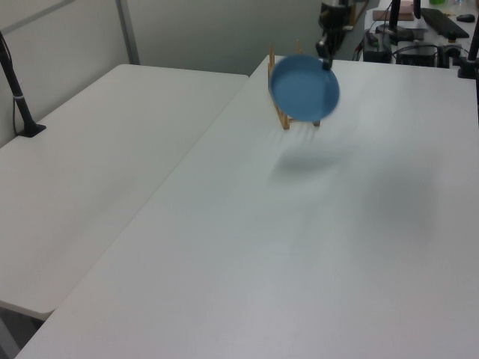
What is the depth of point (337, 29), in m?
1.138
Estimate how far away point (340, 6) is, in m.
1.092
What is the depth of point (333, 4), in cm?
109.2
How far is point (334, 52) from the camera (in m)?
1.219
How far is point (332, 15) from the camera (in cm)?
111.5
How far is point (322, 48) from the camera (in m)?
1.155
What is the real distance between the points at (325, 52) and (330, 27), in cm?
6.3
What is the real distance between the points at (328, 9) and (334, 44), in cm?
9.0
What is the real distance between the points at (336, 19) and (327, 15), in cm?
2.5
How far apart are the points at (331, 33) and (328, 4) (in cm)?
7.7
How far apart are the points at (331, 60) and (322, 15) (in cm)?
13.5
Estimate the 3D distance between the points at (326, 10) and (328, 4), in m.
0.023
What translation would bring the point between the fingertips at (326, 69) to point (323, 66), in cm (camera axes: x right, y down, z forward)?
-1.1, -0.4, -1.7
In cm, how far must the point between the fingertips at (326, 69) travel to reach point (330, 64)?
2.3
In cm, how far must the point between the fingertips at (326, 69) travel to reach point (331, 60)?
3.1
